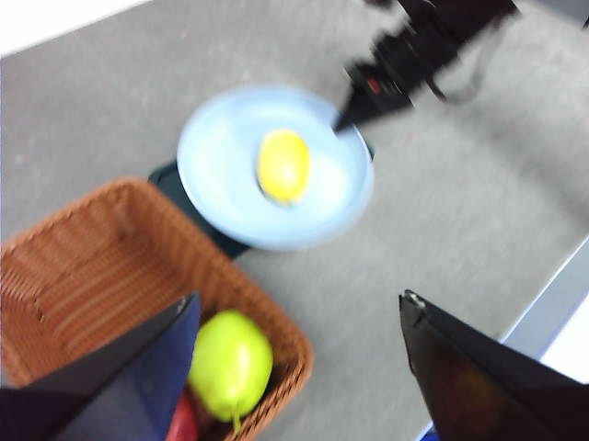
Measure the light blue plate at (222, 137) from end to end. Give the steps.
Actual size ≈ 22.6 cm
Edge pixels: (178, 168), (372, 168)
Size in pixels = 372 − 178 = 194 px
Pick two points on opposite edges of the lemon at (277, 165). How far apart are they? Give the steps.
Actual size ≈ 6.0 cm
Edge pixels: (258, 164), (309, 168)
Size in pixels = √((309 − 258)² + (168 − 164)²) = 51 px
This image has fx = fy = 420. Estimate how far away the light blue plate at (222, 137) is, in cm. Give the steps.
Depth = focal length × actual size / size in pixels = 420 × 22.6 / 194 = 48.9 cm
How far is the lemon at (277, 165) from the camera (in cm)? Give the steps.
Depth = focal length × actual size / size in pixels = 420 × 6.0 / 51 = 49.4 cm
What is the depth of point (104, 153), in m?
0.56
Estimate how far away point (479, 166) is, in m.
0.57
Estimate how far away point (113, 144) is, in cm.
56.5
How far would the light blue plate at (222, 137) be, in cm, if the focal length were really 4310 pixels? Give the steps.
Depth = focal length × actual size / size in pixels = 4310 × 22.6 / 194 = 502.1 cm
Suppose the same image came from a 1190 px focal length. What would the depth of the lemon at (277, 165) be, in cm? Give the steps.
Depth = focal length × actual size / size in pixels = 1190 × 6.0 / 51 = 140.0 cm
